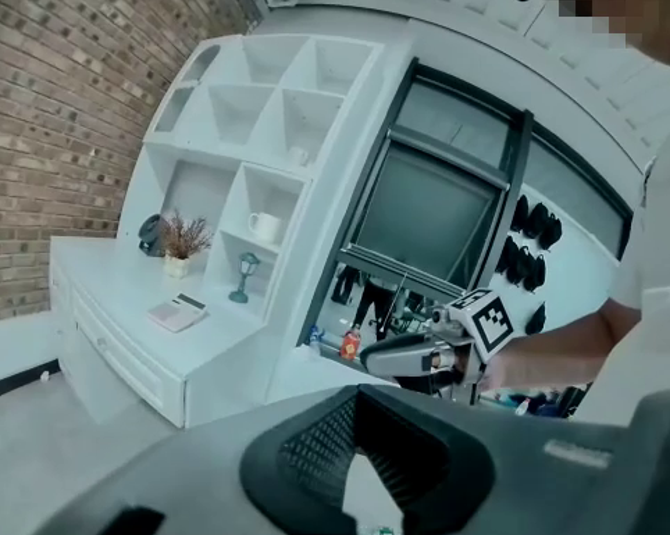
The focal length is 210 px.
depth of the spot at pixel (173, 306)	52cm
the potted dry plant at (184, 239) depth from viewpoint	72cm
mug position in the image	(266, 225)
